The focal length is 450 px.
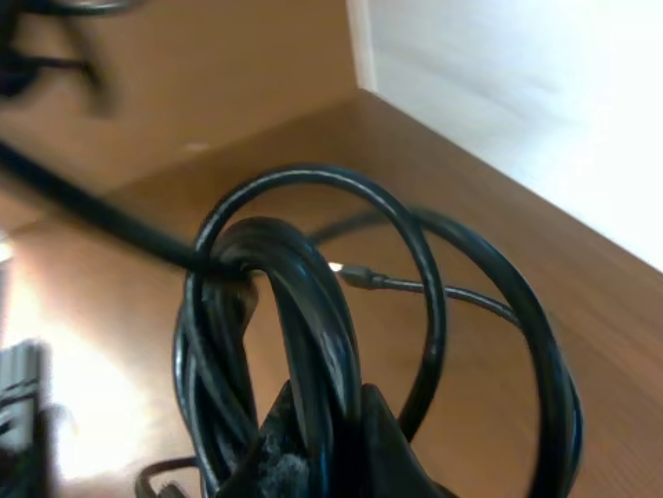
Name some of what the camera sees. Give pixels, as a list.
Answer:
- cables (304, 277)

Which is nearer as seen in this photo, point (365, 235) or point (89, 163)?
point (365, 235)

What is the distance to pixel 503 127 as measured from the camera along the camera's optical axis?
69.1 centimetres

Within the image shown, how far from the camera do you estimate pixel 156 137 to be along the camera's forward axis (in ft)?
3.009

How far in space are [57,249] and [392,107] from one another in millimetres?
726

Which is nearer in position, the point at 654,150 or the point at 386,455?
the point at 386,455

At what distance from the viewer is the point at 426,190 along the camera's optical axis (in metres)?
0.748

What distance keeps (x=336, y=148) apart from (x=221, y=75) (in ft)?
0.899

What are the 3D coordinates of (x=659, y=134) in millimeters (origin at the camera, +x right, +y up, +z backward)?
(355, 124, -472)

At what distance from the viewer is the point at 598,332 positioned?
0.500m

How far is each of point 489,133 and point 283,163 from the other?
39.0 cm

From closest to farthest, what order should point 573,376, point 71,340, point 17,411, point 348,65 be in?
1. point 573,376
2. point 17,411
3. point 71,340
4. point 348,65

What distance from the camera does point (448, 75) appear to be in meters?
0.763

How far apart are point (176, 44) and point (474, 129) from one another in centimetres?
56.8

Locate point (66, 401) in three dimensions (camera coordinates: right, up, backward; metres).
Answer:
(-0.330, -0.191, -0.565)

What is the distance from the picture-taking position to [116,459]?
49.6 cm

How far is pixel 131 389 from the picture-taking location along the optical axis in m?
0.560

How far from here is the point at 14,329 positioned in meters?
0.679
